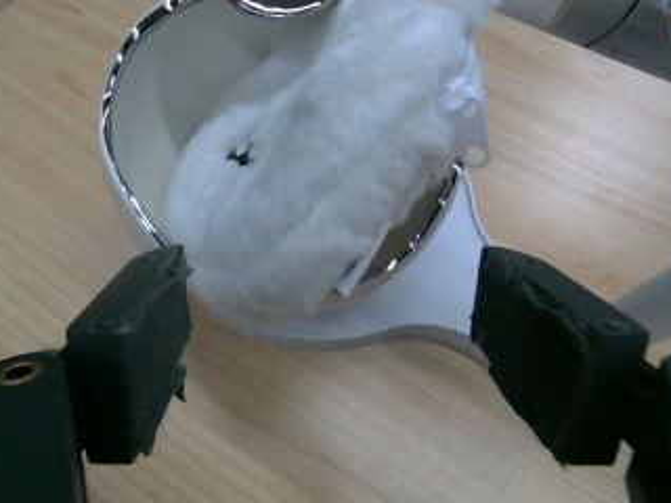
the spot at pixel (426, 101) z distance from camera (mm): 114
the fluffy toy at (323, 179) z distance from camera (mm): 110
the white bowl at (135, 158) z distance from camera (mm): 172
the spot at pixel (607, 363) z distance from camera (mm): 71
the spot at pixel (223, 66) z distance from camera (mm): 199
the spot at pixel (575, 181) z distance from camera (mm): 286
